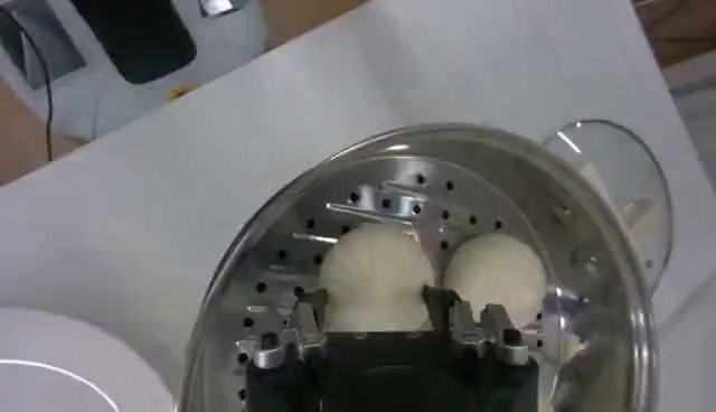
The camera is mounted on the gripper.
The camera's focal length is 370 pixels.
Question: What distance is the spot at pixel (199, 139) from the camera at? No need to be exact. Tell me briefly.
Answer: Close to 0.36m.

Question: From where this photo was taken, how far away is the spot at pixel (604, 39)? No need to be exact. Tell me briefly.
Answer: 0.54m.

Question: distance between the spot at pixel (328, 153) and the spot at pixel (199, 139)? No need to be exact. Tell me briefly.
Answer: About 0.13m, straight-line.

